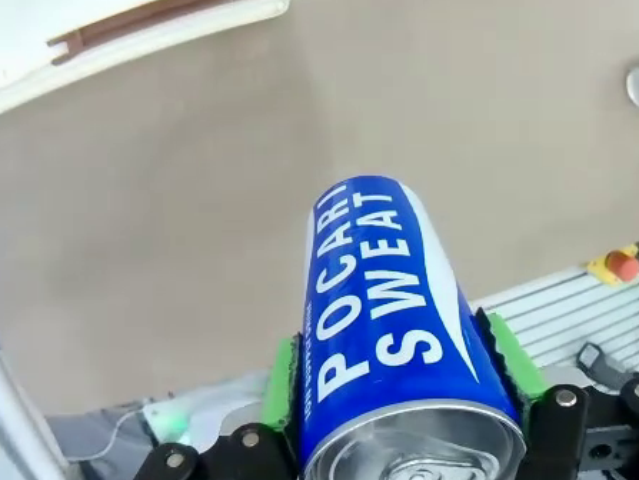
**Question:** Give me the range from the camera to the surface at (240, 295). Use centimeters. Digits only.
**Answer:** 51.7

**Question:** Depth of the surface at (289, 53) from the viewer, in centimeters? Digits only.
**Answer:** 44.6

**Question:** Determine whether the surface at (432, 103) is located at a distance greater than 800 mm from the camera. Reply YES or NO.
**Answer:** NO.

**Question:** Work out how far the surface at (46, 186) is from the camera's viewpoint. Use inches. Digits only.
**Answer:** 17.8

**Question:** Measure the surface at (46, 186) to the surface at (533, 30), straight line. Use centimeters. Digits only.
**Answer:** 51.0

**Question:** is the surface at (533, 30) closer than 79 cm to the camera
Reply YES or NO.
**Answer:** YES.

